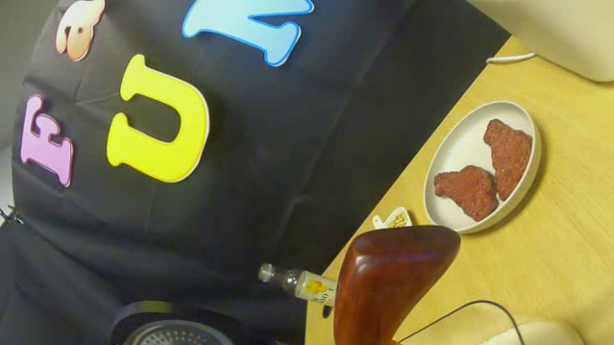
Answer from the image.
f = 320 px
Please tell me the depth of the small bottle at (300, 283) as seen from the camera. Report lengths in m. Use a full sentence. -> The estimated depth of the small bottle at (300, 283) from the camera is 0.577 m.
Please tell me the depth of the white plate at (482, 165) as seen from the camera. Report lengths in m. Use a full sentence. -> The estimated depth of the white plate at (482, 165) from the camera is 0.391 m.
Please tell me the depth of the wooden spoon at (383, 295) as seen from the camera. Report lengths in m. Use a full sentence. -> The estimated depth of the wooden spoon at (383, 295) from the camera is 0.078 m.
Please tell me the depth of the spot at (582, 289) as seen from the camera. Report lengths in m. Use a full sentence. -> The estimated depth of the spot at (582, 289) from the camera is 0.166 m.
